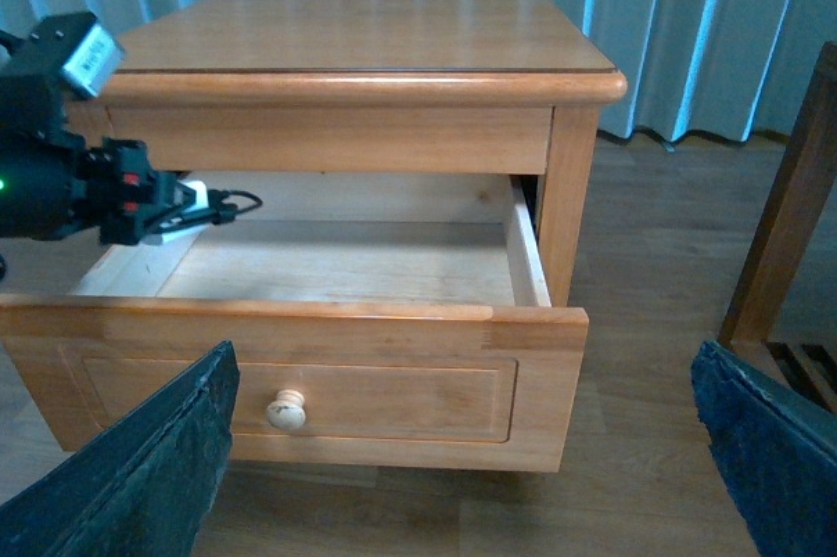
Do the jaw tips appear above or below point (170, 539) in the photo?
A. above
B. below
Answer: A
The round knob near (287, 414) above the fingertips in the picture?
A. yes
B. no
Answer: B
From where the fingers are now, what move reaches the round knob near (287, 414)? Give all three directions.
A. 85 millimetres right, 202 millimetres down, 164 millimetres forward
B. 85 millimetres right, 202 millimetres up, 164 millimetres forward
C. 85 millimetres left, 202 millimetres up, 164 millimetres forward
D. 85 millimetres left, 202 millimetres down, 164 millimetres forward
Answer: D
